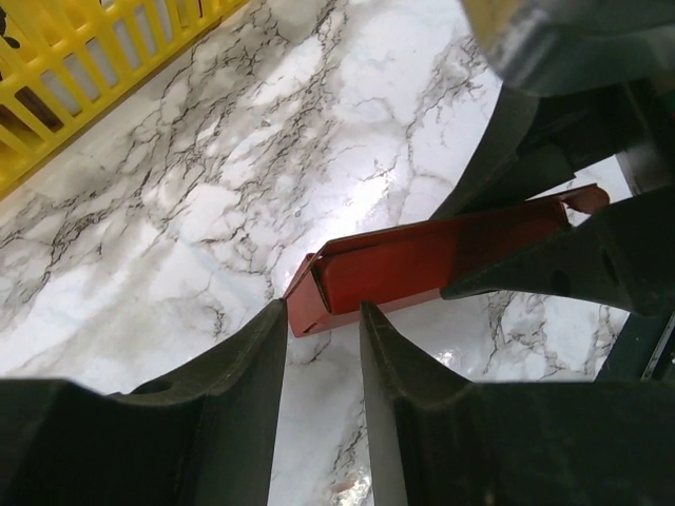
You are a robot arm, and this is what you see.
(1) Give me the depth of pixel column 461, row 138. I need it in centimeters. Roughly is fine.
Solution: 30 cm
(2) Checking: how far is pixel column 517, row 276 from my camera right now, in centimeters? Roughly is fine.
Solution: 13 cm
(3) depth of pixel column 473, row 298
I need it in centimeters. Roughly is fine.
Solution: 27 cm
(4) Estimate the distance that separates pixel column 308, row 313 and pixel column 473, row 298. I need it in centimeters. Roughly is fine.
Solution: 13 cm
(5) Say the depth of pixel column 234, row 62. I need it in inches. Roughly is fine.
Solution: 12 in
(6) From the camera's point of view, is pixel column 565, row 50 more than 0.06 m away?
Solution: Nope
